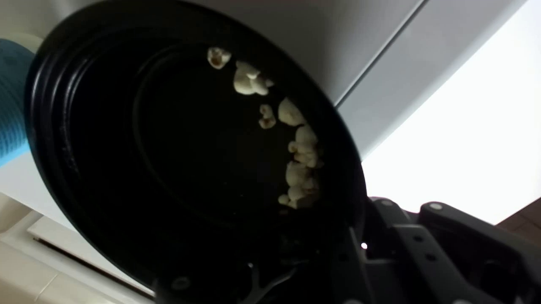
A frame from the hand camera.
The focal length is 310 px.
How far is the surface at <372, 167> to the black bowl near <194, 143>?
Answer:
In the real scene, the surface at <372, 167> and the black bowl near <194, 143> are separated by 39.5 centimetres, point to point.
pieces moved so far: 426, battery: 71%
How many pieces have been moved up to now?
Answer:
So far, 426 pieces have been moved.
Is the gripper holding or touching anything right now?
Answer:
It appears to be at the rim of the black container, but it's too dark there to tell if it has a grip on it.
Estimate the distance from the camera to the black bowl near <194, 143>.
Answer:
The black bowl near <194, 143> appears at a camera distance of 19.8 centimetres.
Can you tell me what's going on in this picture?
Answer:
A round black container with a few pieces of what looks like popcorn inside is seen up close, with pale surfaces around it, something blue at the left edge and dark gripper parts at the bottom.
